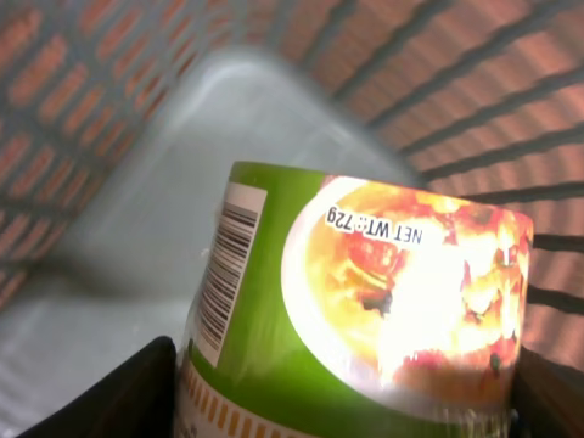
the spot at pixel <434, 66> distance from viewpoint - 0.22 metres
the spot at pixel <489, 273>/the spot at pixel <571, 141> closer to camera - the spot at pixel <489, 273>
the spot at pixel <291, 130> to the spot at pixel <489, 273> dist - 0.27 metres
the spot at pixel <554, 76> depth (from camera) - 0.17 metres
the spot at pixel <471, 205> camera depth - 0.06 metres
the spot at pixel <371, 314> vs the spot at pixel <291, 130> farther - the spot at pixel <291, 130>
